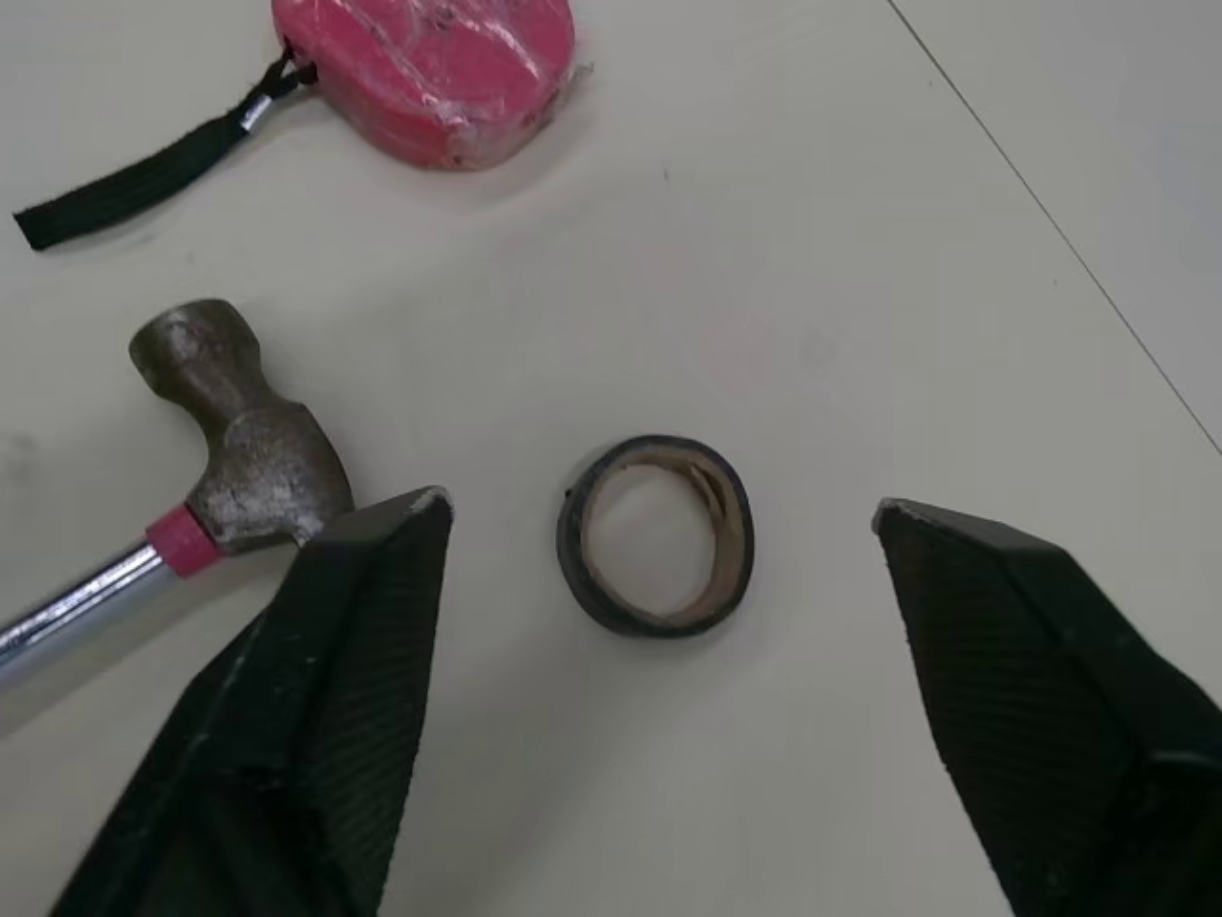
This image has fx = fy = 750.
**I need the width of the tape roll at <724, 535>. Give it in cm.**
4.1 centimeters or so.

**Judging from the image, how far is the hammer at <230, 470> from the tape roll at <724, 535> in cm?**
Looks like 9.8 centimeters.

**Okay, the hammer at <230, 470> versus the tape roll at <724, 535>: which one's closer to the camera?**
Looks like the hammer.

